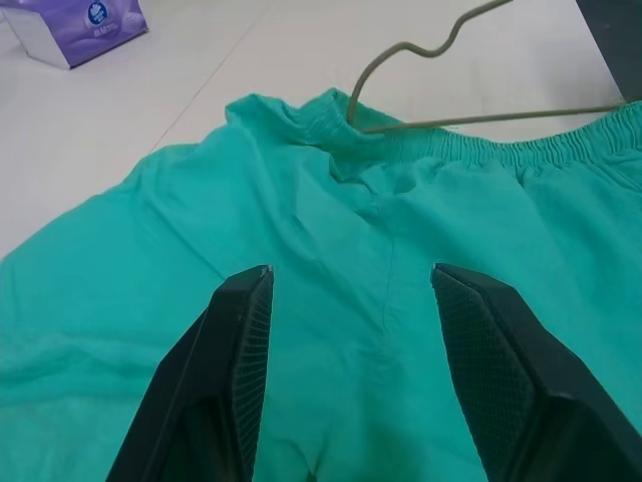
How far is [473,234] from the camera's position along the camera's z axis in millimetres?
197

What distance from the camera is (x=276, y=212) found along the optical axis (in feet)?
0.741

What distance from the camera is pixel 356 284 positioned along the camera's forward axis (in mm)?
188

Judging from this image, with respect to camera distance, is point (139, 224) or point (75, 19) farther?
point (75, 19)

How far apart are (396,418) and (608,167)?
21.4 cm

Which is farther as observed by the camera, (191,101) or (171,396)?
(191,101)

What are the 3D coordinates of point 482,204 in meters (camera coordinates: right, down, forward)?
(0.085, -0.021, 0.212)

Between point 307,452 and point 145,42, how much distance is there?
20.45 inches

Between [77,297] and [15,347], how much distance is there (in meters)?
0.036

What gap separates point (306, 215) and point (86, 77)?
37.3 centimetres

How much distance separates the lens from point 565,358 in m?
0.064

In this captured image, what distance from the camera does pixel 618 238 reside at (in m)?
0.209

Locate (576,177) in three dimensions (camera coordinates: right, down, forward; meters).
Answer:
(0.155, -0.041, 0.241)

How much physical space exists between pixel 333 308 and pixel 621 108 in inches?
9.18

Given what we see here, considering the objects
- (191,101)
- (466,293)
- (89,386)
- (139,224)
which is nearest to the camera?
(466,293)

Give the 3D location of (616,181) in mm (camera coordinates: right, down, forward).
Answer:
(181, -39, 241)

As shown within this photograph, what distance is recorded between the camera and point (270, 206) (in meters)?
0.230

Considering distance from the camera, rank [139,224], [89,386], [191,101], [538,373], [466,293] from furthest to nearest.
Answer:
[191,101] > [139,224] > [89,386] > [466,293] > [538,373]

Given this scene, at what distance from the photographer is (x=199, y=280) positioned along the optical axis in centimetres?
21.5

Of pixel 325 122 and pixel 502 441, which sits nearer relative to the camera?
pixel 502 441

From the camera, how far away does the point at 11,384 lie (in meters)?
0.185

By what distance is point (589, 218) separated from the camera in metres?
0.217

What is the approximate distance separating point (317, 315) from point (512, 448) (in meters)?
0.124
